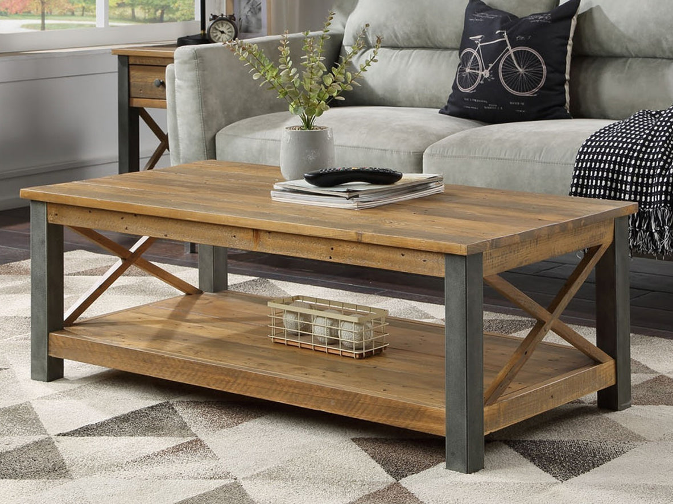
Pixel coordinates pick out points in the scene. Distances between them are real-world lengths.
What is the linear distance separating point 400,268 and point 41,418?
2.73 ft

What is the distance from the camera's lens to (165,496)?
9.09 ft

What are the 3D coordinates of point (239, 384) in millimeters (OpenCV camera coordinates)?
(-183, 251, 3349)

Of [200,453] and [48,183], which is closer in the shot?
[200,453]

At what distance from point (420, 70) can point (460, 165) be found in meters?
1.14

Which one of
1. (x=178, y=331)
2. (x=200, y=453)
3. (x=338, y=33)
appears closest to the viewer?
(x=200, y=453)

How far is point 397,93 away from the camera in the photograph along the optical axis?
5.97 m

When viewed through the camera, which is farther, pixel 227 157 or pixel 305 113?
pixel 227 157

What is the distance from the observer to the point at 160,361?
138 inches

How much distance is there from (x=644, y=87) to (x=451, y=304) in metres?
2.49

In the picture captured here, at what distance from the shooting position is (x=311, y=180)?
11.3ft

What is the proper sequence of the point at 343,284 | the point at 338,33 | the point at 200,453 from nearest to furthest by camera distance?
the point at 200,453
the point at 343,284
the point at 338,33

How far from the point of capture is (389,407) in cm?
306

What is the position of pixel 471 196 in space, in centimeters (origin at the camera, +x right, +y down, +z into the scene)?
(27, -11, 357)

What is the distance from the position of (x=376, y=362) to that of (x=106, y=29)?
4.74 meters

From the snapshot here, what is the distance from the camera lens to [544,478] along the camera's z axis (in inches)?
114

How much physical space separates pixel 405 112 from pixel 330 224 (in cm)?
248

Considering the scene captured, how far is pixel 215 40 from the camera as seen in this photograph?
6886 mm

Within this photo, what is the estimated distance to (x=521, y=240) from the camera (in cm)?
299

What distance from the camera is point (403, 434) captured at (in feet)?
10.7

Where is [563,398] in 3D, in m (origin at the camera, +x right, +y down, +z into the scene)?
(0.42, 0.27, 3.26)

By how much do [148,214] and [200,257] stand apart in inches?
38.1

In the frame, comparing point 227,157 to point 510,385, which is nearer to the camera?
point 510,385
